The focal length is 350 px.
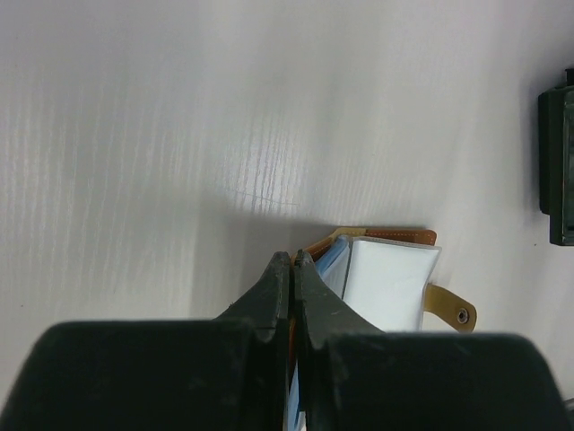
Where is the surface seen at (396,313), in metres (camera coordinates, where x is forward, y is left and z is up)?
(0.217, -0.066, -0.061)

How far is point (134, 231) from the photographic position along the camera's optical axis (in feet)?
0.529

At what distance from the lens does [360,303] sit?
0.682 ft

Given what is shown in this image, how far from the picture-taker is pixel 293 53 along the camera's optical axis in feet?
0.564

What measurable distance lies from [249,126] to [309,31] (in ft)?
0.182

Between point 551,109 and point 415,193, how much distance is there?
0.122m

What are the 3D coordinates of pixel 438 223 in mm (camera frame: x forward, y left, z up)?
(246, -103, -5)

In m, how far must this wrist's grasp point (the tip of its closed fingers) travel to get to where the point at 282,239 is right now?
0.047

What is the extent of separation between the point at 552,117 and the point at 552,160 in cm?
3.1

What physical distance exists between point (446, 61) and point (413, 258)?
0.122 metres

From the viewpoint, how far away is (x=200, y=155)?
0.165m

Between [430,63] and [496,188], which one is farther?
[496,188]

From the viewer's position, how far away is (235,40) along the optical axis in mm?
159

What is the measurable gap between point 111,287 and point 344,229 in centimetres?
12.8

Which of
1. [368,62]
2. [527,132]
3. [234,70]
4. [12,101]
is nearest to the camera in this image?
[12,101]

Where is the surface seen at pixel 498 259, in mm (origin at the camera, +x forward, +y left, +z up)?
(289, -172, -36)

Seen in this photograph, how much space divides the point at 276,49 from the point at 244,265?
110 millimetres

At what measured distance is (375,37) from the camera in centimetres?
18.9

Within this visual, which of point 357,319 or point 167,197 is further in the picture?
point 167,197

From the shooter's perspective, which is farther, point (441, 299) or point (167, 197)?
point (441, 299)

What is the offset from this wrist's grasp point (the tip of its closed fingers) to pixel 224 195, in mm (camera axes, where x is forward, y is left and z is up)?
(26, 34, 30)

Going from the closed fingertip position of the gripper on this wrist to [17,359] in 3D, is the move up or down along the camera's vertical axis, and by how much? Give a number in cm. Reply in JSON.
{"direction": "down", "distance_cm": 4.4}

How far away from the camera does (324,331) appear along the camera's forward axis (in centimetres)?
7.0

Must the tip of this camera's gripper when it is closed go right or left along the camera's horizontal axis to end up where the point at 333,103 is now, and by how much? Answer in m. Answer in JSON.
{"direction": "right", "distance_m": 0.021}

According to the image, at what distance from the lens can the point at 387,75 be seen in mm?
198

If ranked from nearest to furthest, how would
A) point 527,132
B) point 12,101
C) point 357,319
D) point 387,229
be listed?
point 357,319 → point 12,101 → point 387,229 → point 527,132

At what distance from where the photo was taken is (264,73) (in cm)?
16.8
